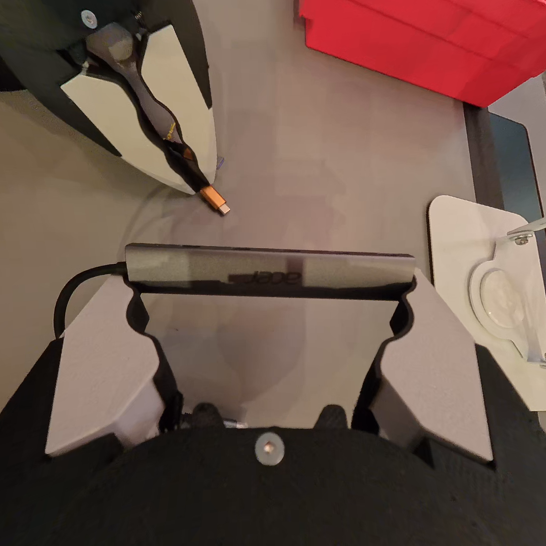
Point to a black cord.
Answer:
(70, 290)

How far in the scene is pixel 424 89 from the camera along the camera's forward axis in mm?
322

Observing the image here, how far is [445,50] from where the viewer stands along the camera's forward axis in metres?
0.273

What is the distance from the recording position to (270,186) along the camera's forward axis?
0.754 feet

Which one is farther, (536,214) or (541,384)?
(536,214)

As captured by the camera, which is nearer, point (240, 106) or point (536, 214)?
point (240, 106)

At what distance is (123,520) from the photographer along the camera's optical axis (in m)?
0.039

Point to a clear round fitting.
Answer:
(503,300)

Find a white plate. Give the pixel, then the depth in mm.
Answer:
(452, 239), 276 mm

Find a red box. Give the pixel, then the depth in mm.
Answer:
(420,39), 263 mm

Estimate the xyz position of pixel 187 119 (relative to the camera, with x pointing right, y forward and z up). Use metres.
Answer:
(-0.054, 0.157, 0.096)

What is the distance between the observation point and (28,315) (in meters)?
0.157

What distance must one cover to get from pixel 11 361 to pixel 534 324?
0.477 m

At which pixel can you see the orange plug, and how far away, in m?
[215, 200], 0.201 m

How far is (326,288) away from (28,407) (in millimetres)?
100

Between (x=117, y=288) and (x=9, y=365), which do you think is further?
(x=9, y=365)

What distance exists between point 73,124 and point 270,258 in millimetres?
141

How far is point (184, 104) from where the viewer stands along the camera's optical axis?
151mm

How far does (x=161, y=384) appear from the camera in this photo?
67 millimetres

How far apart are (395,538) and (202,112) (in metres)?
0.197

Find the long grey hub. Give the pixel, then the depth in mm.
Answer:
(261, 267), 104 mm

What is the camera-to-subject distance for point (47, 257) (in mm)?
168

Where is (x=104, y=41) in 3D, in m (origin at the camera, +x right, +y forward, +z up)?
(-0.090, 0.134, 0.124)
